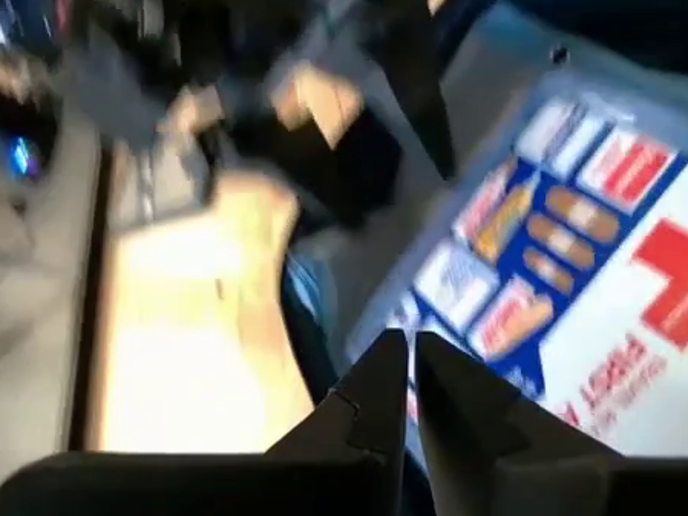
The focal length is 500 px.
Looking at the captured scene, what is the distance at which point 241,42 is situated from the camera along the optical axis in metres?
0.190

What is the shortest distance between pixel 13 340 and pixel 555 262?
3.568 meters

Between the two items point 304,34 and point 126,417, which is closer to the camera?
point 304,34

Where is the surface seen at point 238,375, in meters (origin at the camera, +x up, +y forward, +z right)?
(-0.091, 0.386, -0.081)

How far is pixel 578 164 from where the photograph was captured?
18.3 cm

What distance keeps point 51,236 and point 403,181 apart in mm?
3505

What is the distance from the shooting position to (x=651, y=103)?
173 millimetres

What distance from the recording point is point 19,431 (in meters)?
2.598

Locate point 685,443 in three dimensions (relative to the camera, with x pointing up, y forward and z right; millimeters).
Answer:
(-54, 139, 100)

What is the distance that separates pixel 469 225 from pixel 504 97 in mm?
59

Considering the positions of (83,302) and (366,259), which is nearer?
(366,259)

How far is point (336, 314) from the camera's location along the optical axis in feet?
0.786

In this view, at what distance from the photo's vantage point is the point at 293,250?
0.883 feet

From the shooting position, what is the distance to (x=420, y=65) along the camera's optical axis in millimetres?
196

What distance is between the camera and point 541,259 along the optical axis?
18.2 centimetres

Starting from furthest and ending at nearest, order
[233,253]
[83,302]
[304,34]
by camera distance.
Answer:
[83,302], [233,253], [304,34]

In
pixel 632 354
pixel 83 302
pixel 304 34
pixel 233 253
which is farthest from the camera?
pixel 83 302

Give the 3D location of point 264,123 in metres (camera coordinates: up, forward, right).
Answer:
(0.067, 0.248, -0.039)

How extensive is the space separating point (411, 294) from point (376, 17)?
4.32 inches

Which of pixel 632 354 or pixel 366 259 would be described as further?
pixel 366 259

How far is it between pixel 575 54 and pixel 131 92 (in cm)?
17.0

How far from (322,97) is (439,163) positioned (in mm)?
247

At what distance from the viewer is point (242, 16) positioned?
0.185 metres
